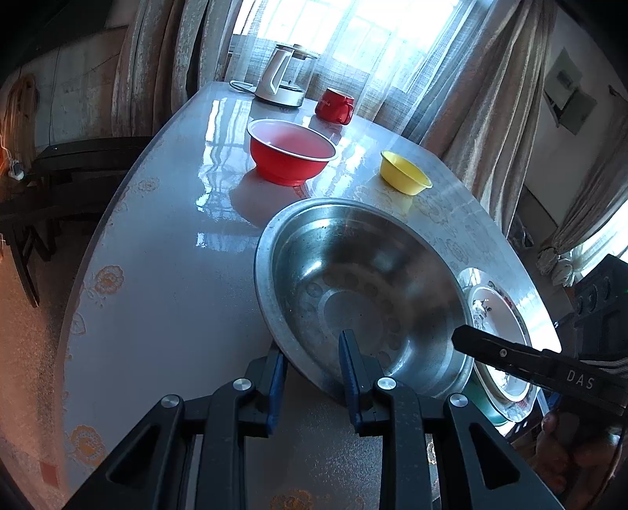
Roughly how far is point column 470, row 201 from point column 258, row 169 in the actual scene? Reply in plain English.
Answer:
Straight line: 71.5 centimeters.
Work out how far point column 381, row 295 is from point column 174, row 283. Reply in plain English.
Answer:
About 16.9 centimeters apart.
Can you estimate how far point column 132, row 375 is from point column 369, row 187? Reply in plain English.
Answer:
~38.3 centimeters
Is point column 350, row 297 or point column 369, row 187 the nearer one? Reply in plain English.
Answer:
Point column 350, row 297 is closest.
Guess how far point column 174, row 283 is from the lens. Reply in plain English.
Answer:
Looks like 15.5 centimeters.
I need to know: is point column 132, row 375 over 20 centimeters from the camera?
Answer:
Nope.
